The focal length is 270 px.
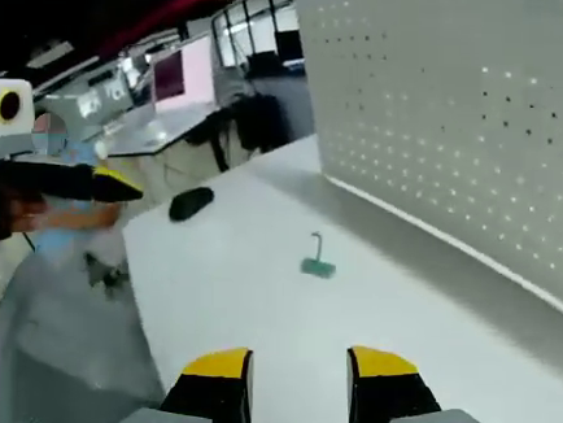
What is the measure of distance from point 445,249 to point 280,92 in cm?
248.6

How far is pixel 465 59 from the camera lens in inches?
7.75

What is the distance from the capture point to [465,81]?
21.0 centimetres

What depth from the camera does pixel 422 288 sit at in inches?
10.80

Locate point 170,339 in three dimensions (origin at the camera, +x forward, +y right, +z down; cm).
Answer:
(28.3, -13.4, 15.0)

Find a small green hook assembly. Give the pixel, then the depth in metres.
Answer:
[319,262], 0.341 metres

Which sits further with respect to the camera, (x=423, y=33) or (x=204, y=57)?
(x=204, y=57)

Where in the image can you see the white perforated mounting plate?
(503, 145)

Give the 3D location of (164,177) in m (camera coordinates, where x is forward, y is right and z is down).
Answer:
(1.140, -0.523, -0.155)

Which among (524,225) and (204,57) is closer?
(524,225)

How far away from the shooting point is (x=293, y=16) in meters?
4.041

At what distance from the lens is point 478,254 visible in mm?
284

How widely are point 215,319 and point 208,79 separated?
67.7 cm

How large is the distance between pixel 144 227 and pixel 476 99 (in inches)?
22.68

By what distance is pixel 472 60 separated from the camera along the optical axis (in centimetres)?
19.0

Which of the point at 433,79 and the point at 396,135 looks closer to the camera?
the point at 433,79

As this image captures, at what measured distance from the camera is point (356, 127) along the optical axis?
38.7 cm

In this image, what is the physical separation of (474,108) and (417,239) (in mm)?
192

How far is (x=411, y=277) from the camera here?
29.2 cm

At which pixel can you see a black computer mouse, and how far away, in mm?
[191,203], 509 mm
